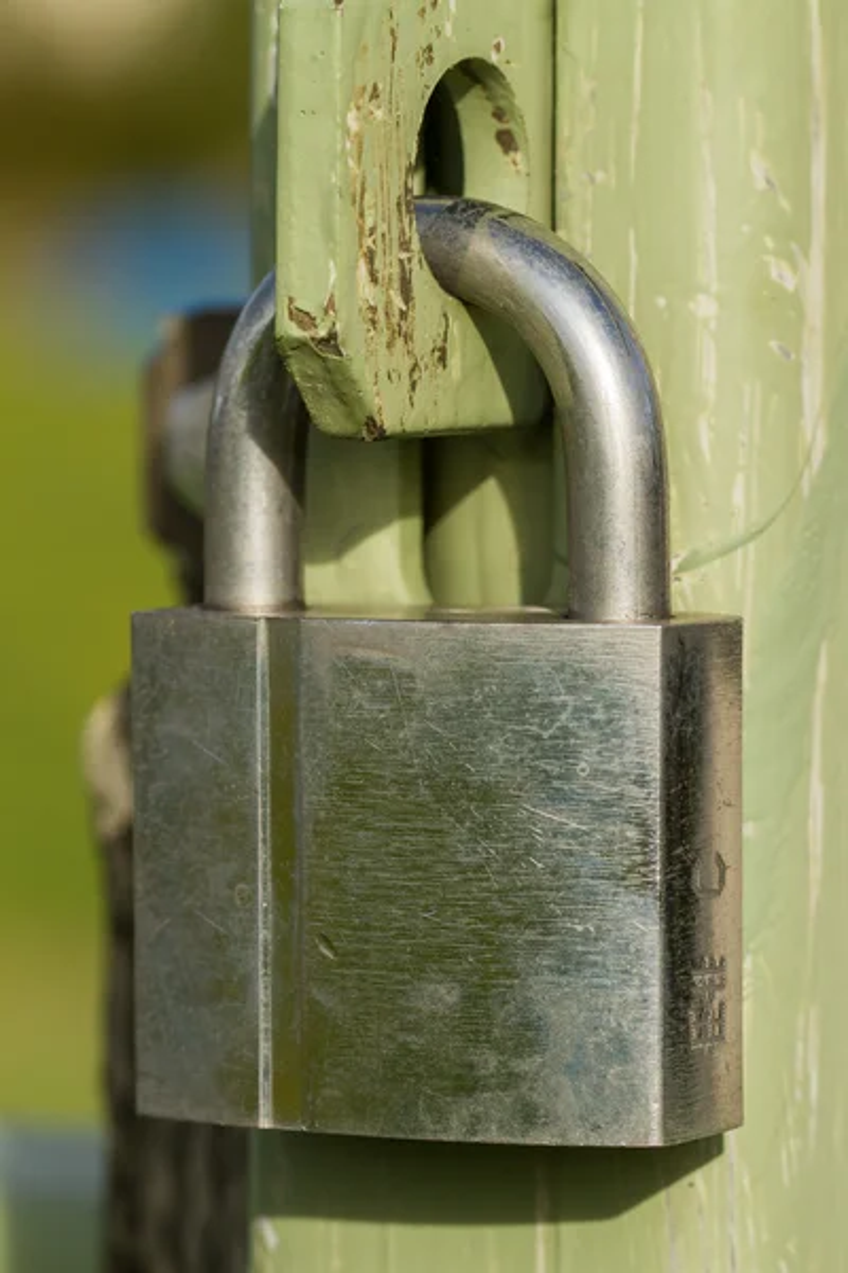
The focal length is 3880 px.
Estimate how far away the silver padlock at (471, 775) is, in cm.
36.1
